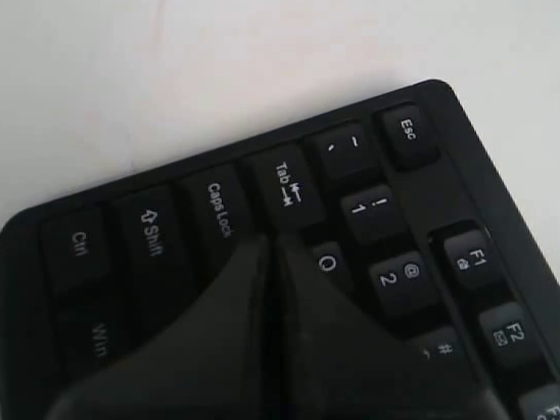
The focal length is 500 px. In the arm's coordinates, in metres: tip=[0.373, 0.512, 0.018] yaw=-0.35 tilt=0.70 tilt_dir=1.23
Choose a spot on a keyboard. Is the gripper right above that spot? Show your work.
Keyboard: pixel (398, 186)
Where the gripper would land: (266, 302)
Error right in the picture ≈ 0.035 m
Error up in the picture ≈ 0.030 m
Picture right, in the arm's axes = (cos(yaw), sin(yaw)) = (cos(-0.35), sin(-0.35)) = (0.939, -0.343)
Picture up, in the arm's axes = (-sin(yaw), cos(yaw)) = (0.343, 0.939)
Move = error right * picture right + error up * picture up = 0.035 * (0.939, -0.343) + 0.030 * (0.343, 0.939) = (0.043, 0.016) m
New position = tip + move = (0.373, 0.512) + (0.043, 0.016) = (0.416, 0.528) m
Length of the move = sqrt(0.043^2 + 0.016^2) = 0.046 m
Lined up (within 0.02 m)? 0.046 >= 0.02, so no
